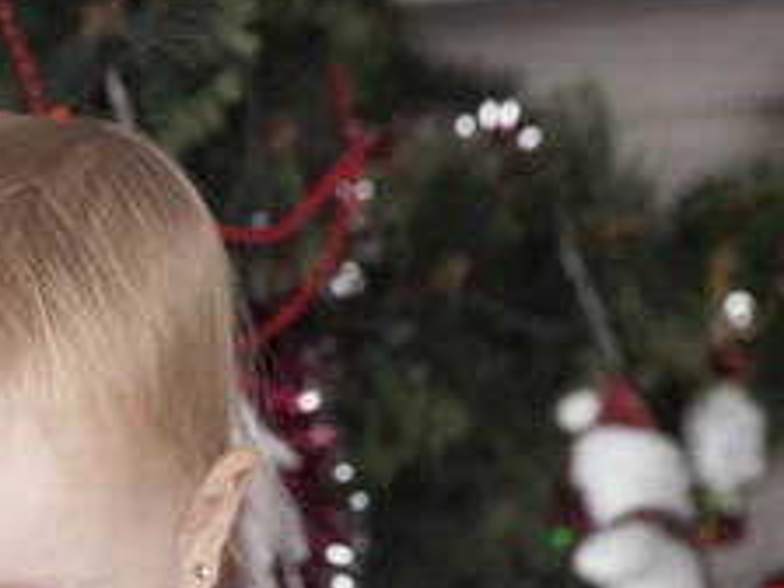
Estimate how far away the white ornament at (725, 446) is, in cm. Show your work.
Edge pixels: (727, 380), (726, 514)
Physical span ≈ 5.4 cm
Span in the image = √((727 - 726)² + (514 - 380)²) = 134 px
Focal length ≈ 5190 px
Distance = focal length × physical span / span in the image = 5190 × 5.4 / 134 = 209.1 cm
